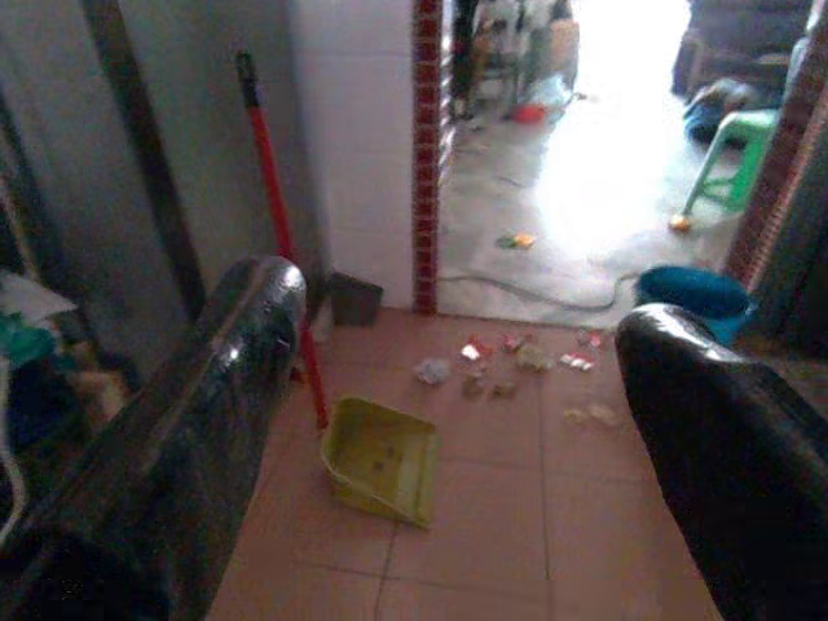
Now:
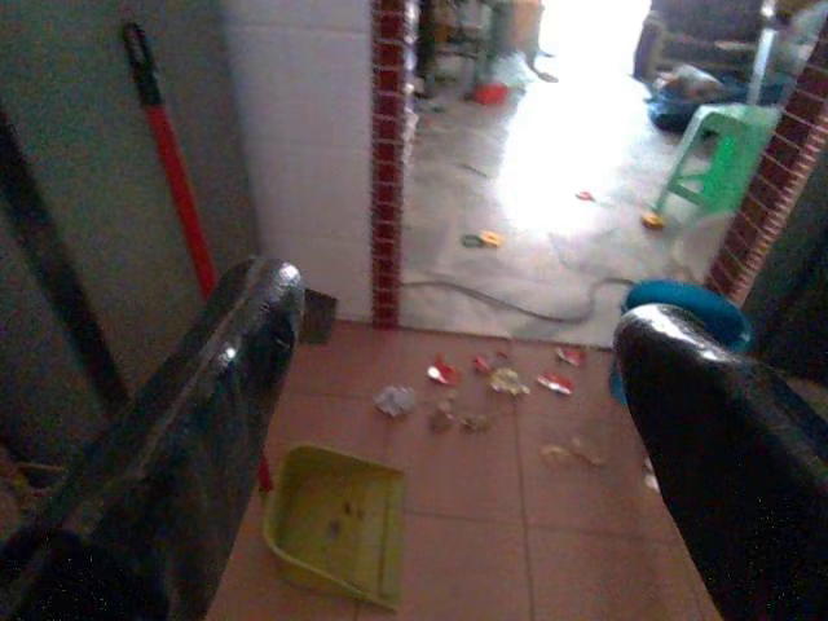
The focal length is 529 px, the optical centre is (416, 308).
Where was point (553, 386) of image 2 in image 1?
[574, 362]
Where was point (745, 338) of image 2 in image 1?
[750, 310]
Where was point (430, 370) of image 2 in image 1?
[464, 348]
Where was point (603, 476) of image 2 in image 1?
[617, 435]
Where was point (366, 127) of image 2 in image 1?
[408, 135]
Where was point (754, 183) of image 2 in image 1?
[760, 180]
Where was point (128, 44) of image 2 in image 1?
[240, 65]
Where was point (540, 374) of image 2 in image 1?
[563, 353]
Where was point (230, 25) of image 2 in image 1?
[298, 54]
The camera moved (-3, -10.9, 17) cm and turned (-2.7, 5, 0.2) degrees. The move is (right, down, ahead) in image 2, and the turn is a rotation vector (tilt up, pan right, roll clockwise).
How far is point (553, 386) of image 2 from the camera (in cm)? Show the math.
Match in image 1: (574, 362)
Lens distortion: small
Corrected for the turn = (574, 362) rotated by (2.7, -5, -0.2) degrees = (525, 336)
Disparity in y = 336 - 386 = -50 px
Pixels from centre = 336 - 308 = 28 px
Depth = (focal length · move down - pixels from centre · move ahead) / disparity = (529 · (-10.9) - 28 · 17) / (-50) = (-5766.1 - 476) / (-50) = -6242.1 / (-50) = 124.8 cm
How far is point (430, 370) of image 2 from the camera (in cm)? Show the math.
Match in image 1: (464, 348)
Lens distortion: small
Corrected for the turn = (464, 348) rotated by (2.7, -5, -0.2) degrees = (418, 323)
Disparity in y = 323 - 370 = -47 px
Pixels from centre = 323 - 308 = 15 px
Depth = (focal length · move down - pixels from centre · move ahead) / disparity = (529 · (-10.9) - 15 · 17) / (-47) = (-5766.1 - 255) / (-47) = -6021.1 / (-47) = 128.1 cm
